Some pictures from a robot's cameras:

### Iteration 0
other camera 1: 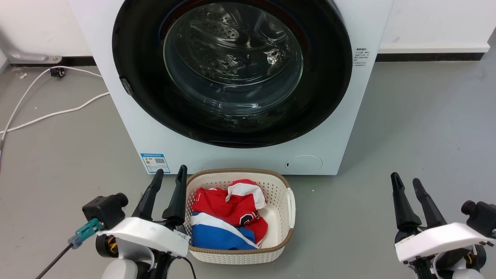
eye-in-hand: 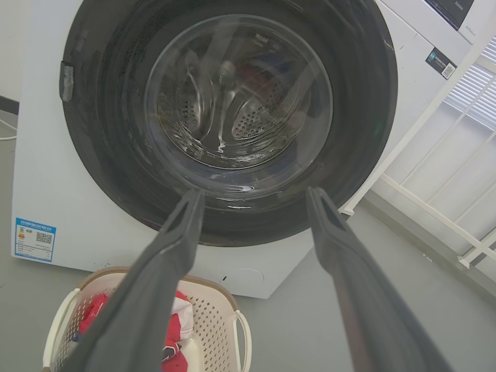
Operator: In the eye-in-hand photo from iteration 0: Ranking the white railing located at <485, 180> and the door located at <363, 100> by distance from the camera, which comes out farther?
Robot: white railing
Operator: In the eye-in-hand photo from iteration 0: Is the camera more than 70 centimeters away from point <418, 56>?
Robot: No.

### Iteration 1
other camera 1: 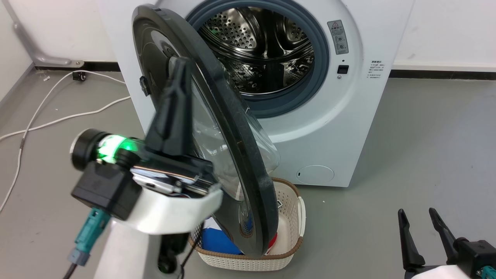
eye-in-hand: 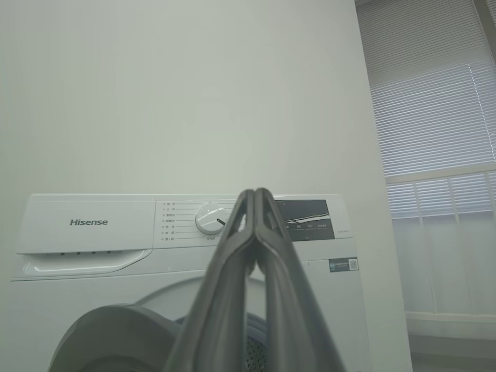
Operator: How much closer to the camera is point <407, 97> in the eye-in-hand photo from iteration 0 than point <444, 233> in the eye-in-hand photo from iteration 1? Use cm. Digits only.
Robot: 113.0

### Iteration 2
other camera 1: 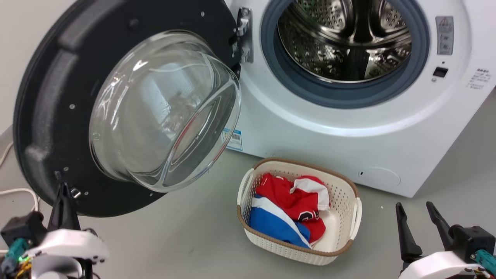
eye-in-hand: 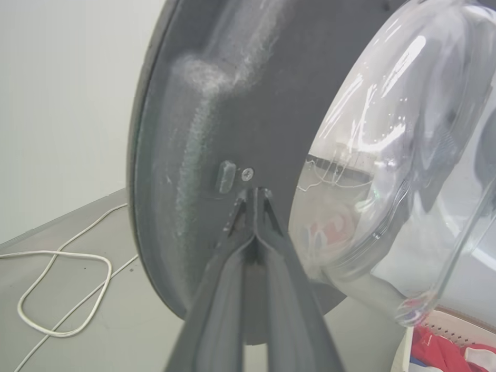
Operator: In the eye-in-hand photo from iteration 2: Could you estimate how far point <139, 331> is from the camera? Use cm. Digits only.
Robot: 60.1
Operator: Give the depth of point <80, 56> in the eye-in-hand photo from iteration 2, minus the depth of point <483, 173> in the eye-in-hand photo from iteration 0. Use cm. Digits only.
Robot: -79.9
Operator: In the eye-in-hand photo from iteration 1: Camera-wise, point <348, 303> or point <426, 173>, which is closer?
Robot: point <348, 303>
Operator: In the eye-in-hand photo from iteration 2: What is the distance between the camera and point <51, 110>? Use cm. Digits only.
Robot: 74.7
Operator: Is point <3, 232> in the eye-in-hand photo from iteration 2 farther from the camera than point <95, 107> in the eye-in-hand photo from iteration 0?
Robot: Yes.
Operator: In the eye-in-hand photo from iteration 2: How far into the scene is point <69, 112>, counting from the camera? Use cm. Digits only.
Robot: 77.3
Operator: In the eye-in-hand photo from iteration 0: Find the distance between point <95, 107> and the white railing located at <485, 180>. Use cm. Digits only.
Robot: 208.4
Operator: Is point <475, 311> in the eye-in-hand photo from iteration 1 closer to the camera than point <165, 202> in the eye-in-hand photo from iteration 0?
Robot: No.
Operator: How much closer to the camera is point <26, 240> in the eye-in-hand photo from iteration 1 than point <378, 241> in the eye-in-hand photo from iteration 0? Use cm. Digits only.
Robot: 105.0
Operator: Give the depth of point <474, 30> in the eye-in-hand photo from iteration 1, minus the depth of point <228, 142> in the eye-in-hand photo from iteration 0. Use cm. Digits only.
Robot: 86.6
